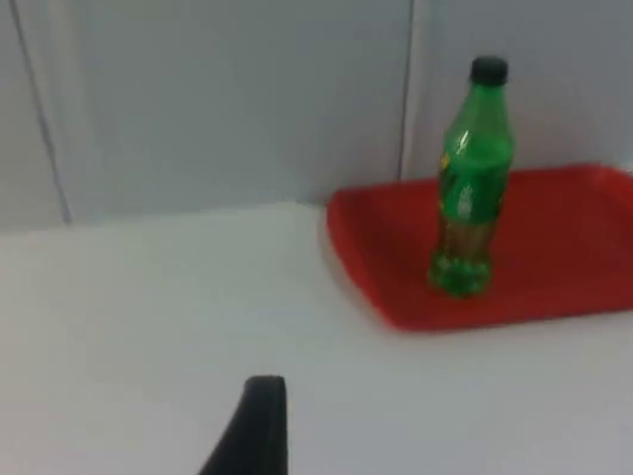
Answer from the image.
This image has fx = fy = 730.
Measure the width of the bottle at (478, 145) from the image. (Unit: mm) 57 millimeters
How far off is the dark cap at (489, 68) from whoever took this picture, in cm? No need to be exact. 60 centimeters
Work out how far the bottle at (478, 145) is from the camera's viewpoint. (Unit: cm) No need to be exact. 63 centimeters
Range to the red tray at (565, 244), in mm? 796 millimeters
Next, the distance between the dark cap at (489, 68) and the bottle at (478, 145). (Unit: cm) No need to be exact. 6 centimeters
